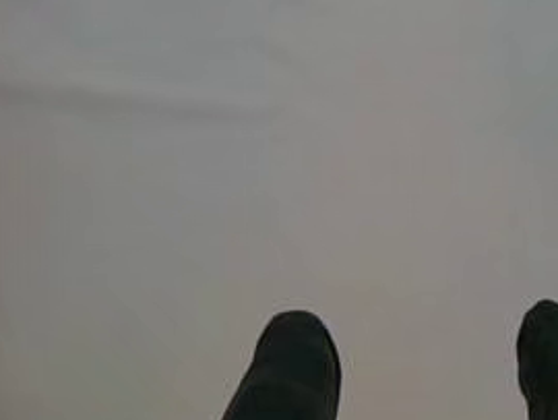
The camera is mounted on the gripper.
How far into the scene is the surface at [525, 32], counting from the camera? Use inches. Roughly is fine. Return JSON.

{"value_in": 9}

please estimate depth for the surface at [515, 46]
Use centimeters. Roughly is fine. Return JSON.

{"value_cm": 24}

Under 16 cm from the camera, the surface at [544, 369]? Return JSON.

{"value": true}

